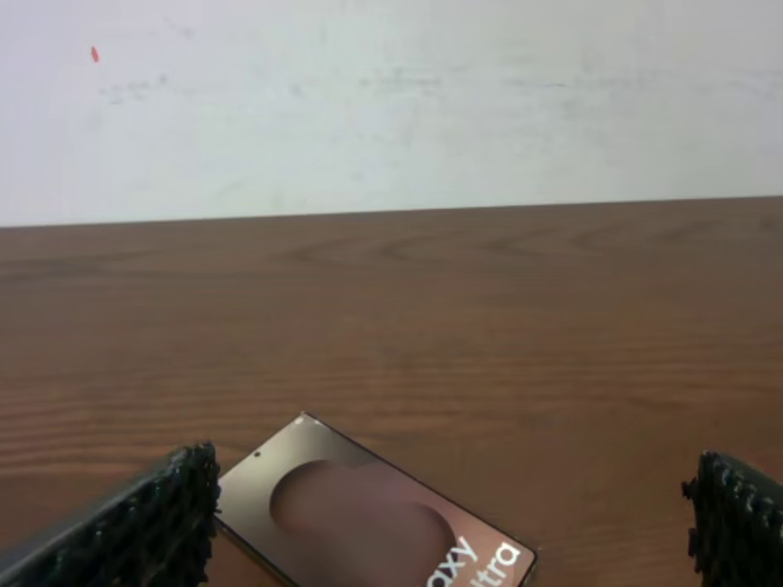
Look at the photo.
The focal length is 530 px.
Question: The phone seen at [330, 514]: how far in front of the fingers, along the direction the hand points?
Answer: Roughly 12.0 centimeters ahead of the tips.

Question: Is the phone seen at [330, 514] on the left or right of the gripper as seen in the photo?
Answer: It's left for the phone seen at [330, 514].

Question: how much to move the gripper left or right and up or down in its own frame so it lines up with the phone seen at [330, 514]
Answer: Shift 6.9 centimeters left and 14.6 centimeters down.

